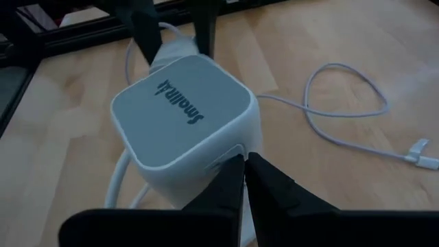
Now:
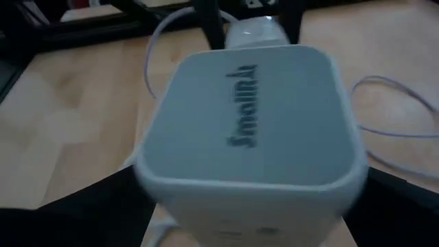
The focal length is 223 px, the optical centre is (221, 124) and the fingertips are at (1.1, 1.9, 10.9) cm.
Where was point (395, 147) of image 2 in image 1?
[341, 128]
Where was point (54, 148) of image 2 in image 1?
[63, 142]
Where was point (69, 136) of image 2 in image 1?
[75, 130]
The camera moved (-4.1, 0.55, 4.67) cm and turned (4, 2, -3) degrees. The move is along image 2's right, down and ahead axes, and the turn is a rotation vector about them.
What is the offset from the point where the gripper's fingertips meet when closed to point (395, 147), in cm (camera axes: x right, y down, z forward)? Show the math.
Same point in image 1: (341, 128)
Lens distortion: small
Without the rotation = (341, 128) rotated by (-4, -2, 3) degrees = (331, 149)
Shift in x = 331 - 395 = -64 px
Pixels from centre = 331 - 221 = 110 px
Depth = (focal length × move right - pixels from centre × move ahead) / shift = (223 × (-4.1) - 110 × 4.67) / (-64) = (-914.3 - 513.7) / (-64) = -1428 / (-64) = 22.3 cm
Right of the camera ≈ 17.7 cm
Down from the camera ≈ 2.4 cm
Offset = (right, down, depth) - fingertips = (17.7, 2.4, 22.3) - (1.1, 1.9, 10.9) = (16.6, 0.5, 11.4) cm
Would closing now pinch that exact spot? no
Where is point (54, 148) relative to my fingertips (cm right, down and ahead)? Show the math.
Same point in image 1: (63, 142)
Lens distortion: small
Without the rotation = (63, 142) rotated by (-4, -2, 3) degrees = (49, 150)
Shift in x = 49 - 54 = -5 px, too small to triangulate
Depth by eye ≈ 25.2 cm
Right of the camera ≈ -19.2 cm
Down from the camera ≈ 2.8 cm
Offset = (right, down, depth) - fingertips = (-19.2, 2.8, 25.2) - (1.1, 1.9, 10.9) = (-20.3, 0.9, 14.3) cm
Would closing now pinch that exact spot? no
